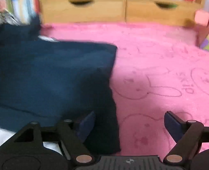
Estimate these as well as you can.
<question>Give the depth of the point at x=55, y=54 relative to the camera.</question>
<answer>25.5cm</answer>
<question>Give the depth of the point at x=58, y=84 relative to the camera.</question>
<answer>19.8cm</answer>
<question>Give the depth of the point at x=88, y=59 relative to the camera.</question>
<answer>24.2cm</answer>
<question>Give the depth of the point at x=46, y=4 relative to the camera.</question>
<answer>37.9cm</answer>
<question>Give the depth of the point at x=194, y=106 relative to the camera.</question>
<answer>18.4cm</answer>
